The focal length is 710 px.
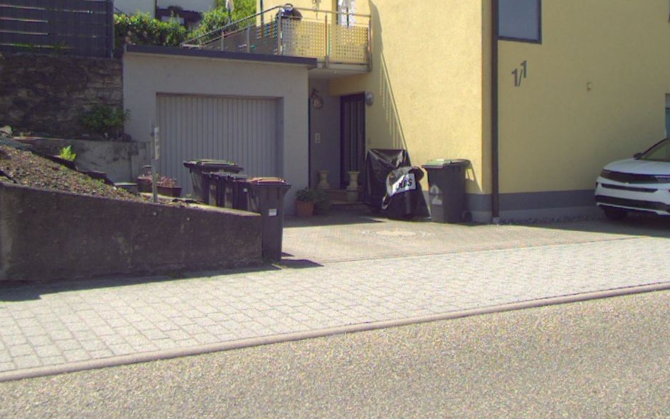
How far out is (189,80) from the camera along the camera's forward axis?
39.6ft

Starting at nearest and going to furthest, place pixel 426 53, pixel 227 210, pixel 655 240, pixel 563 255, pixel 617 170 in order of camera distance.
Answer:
pixel 227 210 < pixel 563 255 < pixel 655 240 < pixel 617 170 < pixel 426 53

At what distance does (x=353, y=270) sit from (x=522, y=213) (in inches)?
250

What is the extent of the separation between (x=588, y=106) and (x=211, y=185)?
823 cm

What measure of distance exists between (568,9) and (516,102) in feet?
7.20

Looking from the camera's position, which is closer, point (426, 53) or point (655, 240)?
point (655, 240)

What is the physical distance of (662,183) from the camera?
12032 mm

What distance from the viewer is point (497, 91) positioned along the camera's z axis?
41.5ft

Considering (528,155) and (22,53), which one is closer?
(22,53)

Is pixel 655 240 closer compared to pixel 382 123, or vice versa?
pixel 655 240

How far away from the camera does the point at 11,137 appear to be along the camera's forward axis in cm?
882

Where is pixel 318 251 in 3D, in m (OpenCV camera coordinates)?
(-0.21, 0.48, 8.81)

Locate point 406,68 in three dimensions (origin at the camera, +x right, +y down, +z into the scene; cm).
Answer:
(139, -266, 1387)

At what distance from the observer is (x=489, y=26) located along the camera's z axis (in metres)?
12.3

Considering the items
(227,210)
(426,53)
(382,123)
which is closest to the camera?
(227,210)

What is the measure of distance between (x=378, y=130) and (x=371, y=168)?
4.92ft

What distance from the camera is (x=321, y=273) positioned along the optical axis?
24.6 ft

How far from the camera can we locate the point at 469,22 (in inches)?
488

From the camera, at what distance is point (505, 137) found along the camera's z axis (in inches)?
505

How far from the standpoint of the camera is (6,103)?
10514 mm

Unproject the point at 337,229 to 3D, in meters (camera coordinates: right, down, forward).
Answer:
(0.02, 0.28, 10.94)

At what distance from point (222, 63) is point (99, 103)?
7.55 ft

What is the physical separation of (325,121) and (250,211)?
28.6 ft
